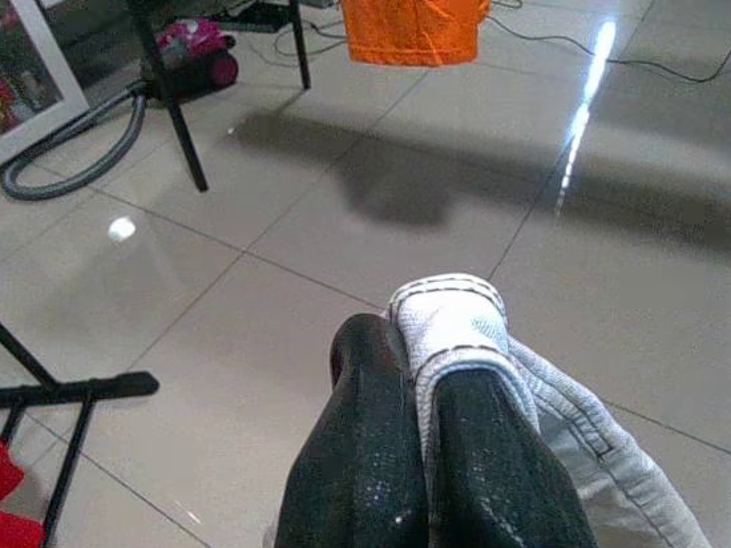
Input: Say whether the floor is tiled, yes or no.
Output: Yes, it is.
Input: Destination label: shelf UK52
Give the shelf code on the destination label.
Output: UK52
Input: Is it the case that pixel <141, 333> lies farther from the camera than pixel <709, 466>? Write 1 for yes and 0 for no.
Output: 1
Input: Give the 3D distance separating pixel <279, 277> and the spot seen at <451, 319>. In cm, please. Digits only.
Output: 104.7
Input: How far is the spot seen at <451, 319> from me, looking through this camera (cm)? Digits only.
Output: 8.5
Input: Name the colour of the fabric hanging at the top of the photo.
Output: The hanging fabric is orange.
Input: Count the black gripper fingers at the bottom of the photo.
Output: There are two black gripper fingers.
